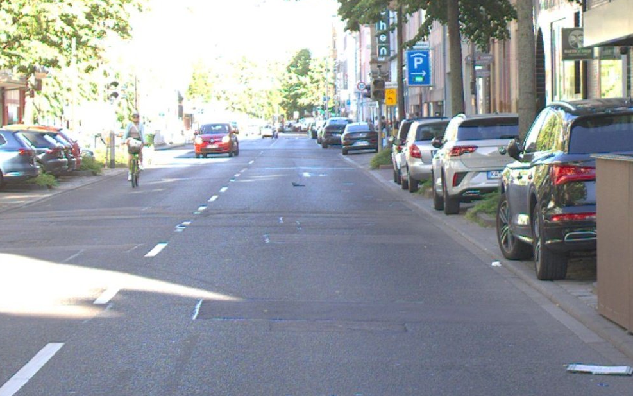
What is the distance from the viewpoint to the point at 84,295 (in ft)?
59.1

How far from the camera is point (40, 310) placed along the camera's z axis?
17.0m

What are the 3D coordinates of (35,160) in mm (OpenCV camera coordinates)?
(-6334, -845, 49543)

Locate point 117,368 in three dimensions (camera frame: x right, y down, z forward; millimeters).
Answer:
(-1170, 994, 12909)

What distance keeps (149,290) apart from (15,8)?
34.5 metres

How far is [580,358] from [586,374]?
765 mm

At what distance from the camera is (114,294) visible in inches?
708

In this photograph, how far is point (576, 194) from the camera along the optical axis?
64.8 ft

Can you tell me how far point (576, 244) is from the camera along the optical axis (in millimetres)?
19666

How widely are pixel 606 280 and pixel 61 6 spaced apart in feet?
110

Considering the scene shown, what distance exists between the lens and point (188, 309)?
668 inches

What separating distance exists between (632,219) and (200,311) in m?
3.35

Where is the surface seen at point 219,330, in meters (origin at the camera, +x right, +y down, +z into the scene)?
(-0.67, 0.91, 15.29)

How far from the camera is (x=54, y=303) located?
17579 mm

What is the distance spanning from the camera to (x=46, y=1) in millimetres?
51599

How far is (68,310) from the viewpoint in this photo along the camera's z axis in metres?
17.0

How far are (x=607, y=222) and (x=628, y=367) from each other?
20.4 ft

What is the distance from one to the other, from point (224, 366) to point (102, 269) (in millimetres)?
8512
